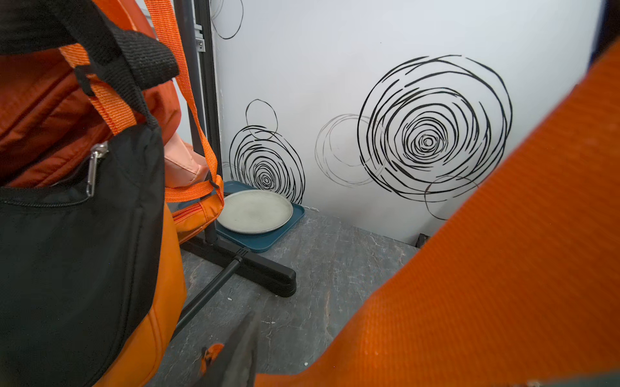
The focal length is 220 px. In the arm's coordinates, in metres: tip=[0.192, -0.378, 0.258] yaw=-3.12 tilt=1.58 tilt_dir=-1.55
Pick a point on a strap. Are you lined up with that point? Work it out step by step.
Strap: at (166, 35)
Spot straight below the gripper: below the picture
Gap right in the picture ≈ -0.152 m
Gap up in the picture ≈ 0.197 m
Picture right, in the arm's axes = (cos(yaw), sin(yaw)) = (cos(-3.12), sin(-3.12)) = (-1.000, -0.022)
Picture up, in the arm's axes = (-sin(yaw), cos(yaw)) = (0.022, -1.000)
Move = gap right × picture right + gap up × picture up = -0.152 × (-1.000, -0.022) + 0.197 × (0.022, -1.000) = (0.156, -0.194) m
Goal = tip + move = (0.192, -0.378) + (0.156, -0.194) = (0.348, -0.572) m
Distance to move = √(0.156² + (-0.194)²) = 0.249 m
Lined up (within 0.02 m)? 0.249 ≥ 0.02, so no
